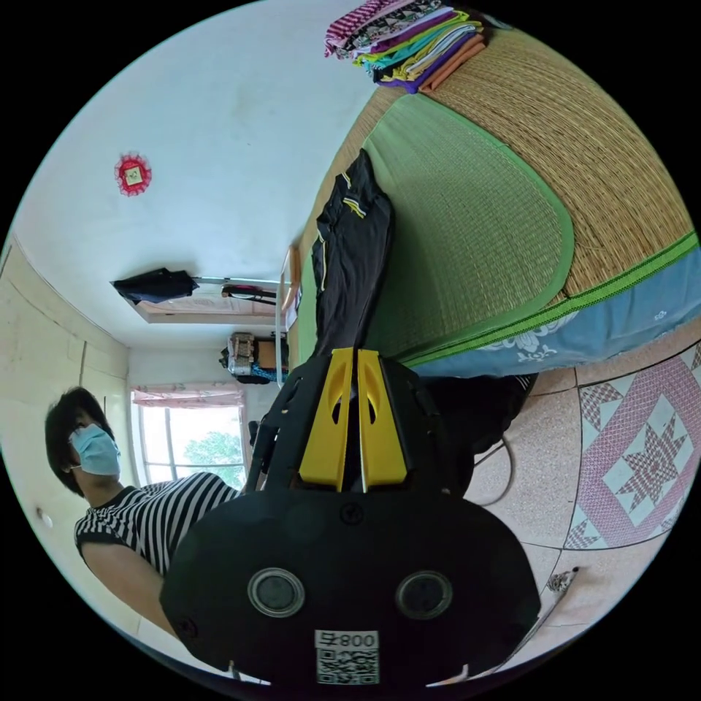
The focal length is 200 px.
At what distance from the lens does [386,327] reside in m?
0.45

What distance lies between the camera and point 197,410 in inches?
125.29

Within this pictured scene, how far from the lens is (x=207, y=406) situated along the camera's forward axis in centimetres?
323.8

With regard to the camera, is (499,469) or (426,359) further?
(499,469)

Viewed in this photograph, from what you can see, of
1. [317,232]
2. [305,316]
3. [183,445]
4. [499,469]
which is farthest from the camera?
[183,445]

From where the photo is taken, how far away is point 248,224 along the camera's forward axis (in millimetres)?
1152

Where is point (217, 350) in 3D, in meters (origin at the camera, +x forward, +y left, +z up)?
(3.294, 2.529, 0.104)

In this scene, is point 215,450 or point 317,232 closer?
point 317,232

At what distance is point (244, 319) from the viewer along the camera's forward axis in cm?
277.4

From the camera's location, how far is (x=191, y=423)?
10.166ft

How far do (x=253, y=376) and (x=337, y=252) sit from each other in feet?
10.67

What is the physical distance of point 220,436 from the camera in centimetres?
332.9

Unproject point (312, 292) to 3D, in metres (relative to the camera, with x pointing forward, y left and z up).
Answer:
(1.079, 0.225, 0.352)

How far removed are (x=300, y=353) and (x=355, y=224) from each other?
2.894 feet

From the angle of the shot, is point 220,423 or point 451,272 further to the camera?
point 220,423

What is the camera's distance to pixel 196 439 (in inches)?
122.16

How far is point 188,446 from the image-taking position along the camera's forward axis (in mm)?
2990

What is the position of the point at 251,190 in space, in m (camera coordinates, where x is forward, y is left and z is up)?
(0.898, 0.616, 0.993)

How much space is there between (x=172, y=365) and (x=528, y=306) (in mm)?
4437

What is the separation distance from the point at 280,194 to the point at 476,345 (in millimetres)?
1368

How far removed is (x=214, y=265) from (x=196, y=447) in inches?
141.49

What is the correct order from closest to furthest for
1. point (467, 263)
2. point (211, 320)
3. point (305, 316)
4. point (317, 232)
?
point (467, 263) → point (317, 232) → point (305, 316) → point (211, 320)

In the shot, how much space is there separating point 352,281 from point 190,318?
286.6 cm
